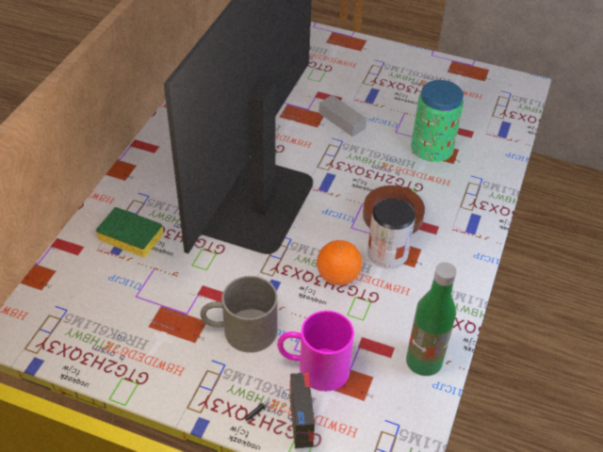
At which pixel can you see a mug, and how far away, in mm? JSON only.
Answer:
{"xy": [247, 304], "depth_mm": 1393}

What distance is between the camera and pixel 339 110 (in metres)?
1.723

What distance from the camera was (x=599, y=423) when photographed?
2056 mm

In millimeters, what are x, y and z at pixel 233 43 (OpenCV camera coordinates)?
(-101, -269, 1222)

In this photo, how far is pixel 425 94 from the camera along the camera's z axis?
1580 millimetres

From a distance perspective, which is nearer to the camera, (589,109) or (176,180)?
(176,180)

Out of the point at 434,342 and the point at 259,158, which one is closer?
the point at 434,342

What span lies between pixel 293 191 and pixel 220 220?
15.7cm

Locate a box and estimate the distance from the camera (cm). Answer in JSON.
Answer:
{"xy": [301, 411], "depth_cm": 120.1}

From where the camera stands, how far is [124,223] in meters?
1.496

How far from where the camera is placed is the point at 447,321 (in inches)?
48.26

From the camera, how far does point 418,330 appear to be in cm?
125.6

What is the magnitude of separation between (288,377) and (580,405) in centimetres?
107.8

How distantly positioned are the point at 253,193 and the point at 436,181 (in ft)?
1.228

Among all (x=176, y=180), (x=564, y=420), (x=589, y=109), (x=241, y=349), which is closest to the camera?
(x=176, y=180)

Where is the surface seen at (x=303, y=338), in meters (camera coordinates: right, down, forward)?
(0.004, 0.169, 1.244)

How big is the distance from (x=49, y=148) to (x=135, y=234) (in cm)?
21.1

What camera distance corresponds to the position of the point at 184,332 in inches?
54.04

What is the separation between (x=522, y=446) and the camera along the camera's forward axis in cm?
200.8
